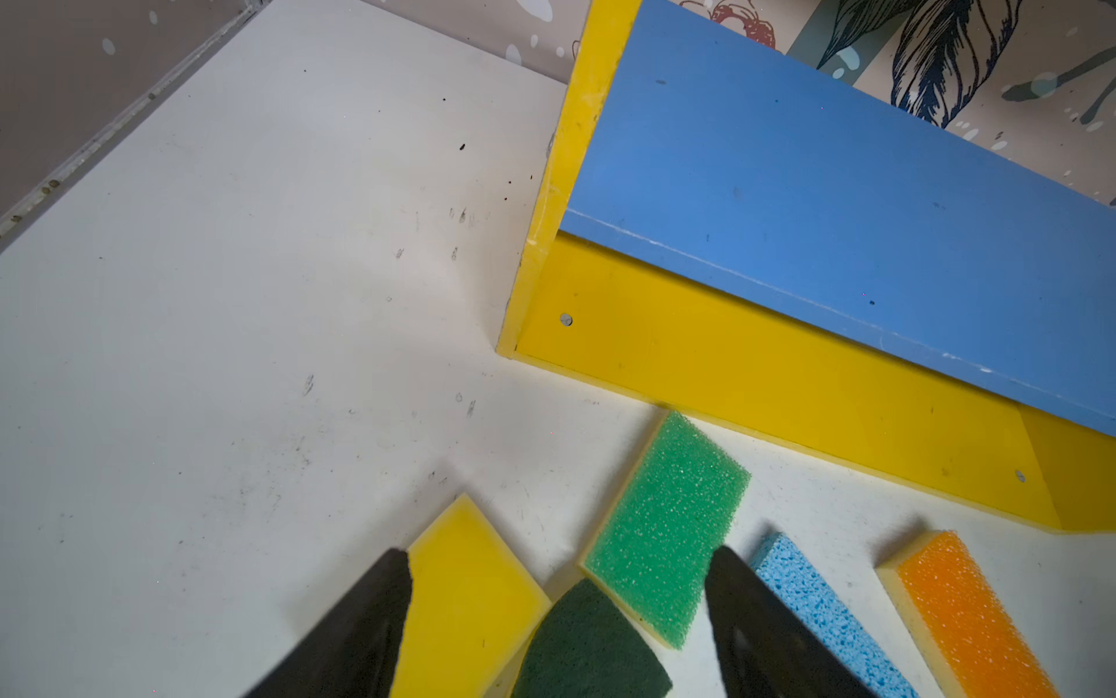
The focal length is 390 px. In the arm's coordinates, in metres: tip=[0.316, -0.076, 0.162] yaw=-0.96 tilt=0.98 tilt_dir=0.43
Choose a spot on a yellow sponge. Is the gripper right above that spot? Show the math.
Yellow sponge: pixel (471, 591)
Where the gripper would land: (488, 566)
Error right in the image: about -0.008 m
Error up in the image: about -0.010 m
Image right, in the arm's axes = (cos(yaw), sin(yaw)) = (cos(-0.96), sin(-0.96)) = (0.574, -0.819)
Image up, in the arm's axes = (-sin(yaw), cos(yaw)) = (0.819, 0.574)
Move = error right * image right + error up * image up = -0.008 * (0.574, -0.819) + (-0.010) * (0.819, 0.574) = (-0.013, 0.001) m
Goal = tip + move = (0.316, -0.076) + (-0.013, 0.001) = (0.303, -0.075) m
Distance to move = sqrt((-0.013)^2 + 0.001^2) = 0.013 m
Lined up (within 0.02 m)? 0.013 < 0.02, so yes
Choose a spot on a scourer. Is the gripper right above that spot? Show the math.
Scourer: pixel (588, 647)
Where the gripper would land: (488, 566)
Error right in the image: about 0.054 m
Error up in the image: about -0.035 m
Image right, in the arm's axes = (cos(yaw), sin(yaw)) = (cos(-0.96), sin(-0.96)) = (0.574, -0.819)
Image up, in the arm's axes = (-sin(yaw), cos(yaw)) = (0.819, 0.574)
Move = error right * image right + error up * image up = 0.054 * (0.574, -0.819) + (-0.035) * (0.819, 0.574) = (0.002, -0.064) m
Goal = tip + move = (0.316, -0.076) + (0.002, -0.064) = (0.318, -0.140) m
Distance to move = sqrt(0.002^2 + (-0.064)^2) = 0.064 m
Lined up (within 0.02 m)? 0.064 >= 0.02, so no
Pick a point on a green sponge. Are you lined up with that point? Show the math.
Green sponge: pixel (664, 532)
Where the gripper would land: (488, 566)
Error right in the image: about 0.106 m
Error up in the image: about 0.016 m
Image right, in the arm's axes = (cos(yaw), sin(yaw)) = (cos(-0.96), sin(-0.96)) = (0.574, -0.819)
Image up, in the arm's axes = (-sin(yaw), cos(yaw)) = (0.819, 0.574)
Move = error right * image right + error up * image up = 0.106 * (0.574, -0.819) + 0.016 * (0.819, 0.574) = (0.074, -0.078) m
Goal = tip + move = (0.316, -0.076) + (0.074, -0.078) = (0.390, -0.154) m
Distance to move = sqrt(0.074^2 + (-0.078)^2) = 0.108 m
Lined up (within 0.02 m)? 0.108 >= 0.02, so no
